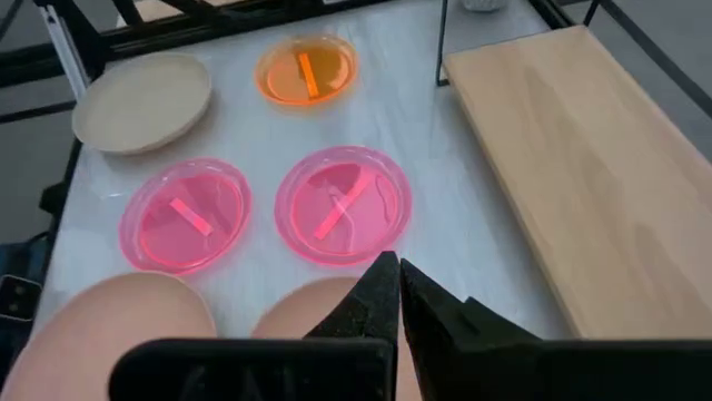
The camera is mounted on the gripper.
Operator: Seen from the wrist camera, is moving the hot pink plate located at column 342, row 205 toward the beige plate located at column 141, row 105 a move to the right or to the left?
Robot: left
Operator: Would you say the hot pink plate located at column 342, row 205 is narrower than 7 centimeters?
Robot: no
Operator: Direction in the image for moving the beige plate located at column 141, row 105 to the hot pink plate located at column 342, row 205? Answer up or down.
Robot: down
